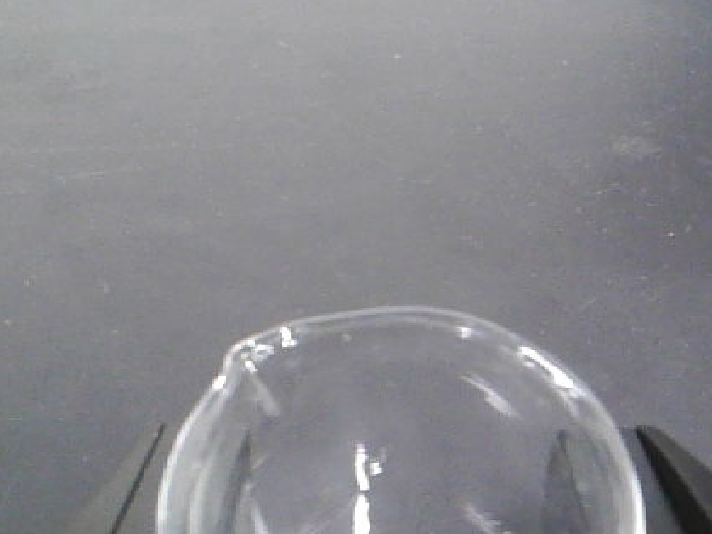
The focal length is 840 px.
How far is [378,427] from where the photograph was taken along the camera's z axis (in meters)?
0.124

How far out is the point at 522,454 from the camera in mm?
114

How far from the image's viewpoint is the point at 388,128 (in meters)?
0.237

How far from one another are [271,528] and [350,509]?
13 millimetres

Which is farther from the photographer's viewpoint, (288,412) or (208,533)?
(288,412)

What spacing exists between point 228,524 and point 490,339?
43mm

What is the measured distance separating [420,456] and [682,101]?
0.538 ft

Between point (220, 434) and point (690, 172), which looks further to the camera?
point (690, 172)

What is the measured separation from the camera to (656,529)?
0.093 metres

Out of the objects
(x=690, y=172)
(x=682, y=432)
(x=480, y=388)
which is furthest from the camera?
(x=690, y=172)

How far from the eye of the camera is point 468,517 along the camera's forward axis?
4.75 inches

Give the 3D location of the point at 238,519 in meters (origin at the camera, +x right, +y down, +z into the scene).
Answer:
(-0.015, 0.032, 0.109)

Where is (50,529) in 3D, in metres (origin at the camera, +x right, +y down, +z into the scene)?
(-0.057, 0.049, 0.161)

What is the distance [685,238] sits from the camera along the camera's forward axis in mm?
203

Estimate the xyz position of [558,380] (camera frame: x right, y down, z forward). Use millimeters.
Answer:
(29, 16, 121)

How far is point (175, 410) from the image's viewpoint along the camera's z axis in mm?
171

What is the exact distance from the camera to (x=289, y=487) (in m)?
0.121

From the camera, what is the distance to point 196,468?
10.1cm

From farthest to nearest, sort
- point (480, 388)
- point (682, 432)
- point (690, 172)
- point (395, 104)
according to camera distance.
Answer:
point (395, 104), point (690, 172), point (682, 432), point (480, 388)

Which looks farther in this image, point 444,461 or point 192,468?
point 444,461

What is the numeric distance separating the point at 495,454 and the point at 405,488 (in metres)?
0.015

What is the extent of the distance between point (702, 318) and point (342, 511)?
103 millimetres

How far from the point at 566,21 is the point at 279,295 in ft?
0.469
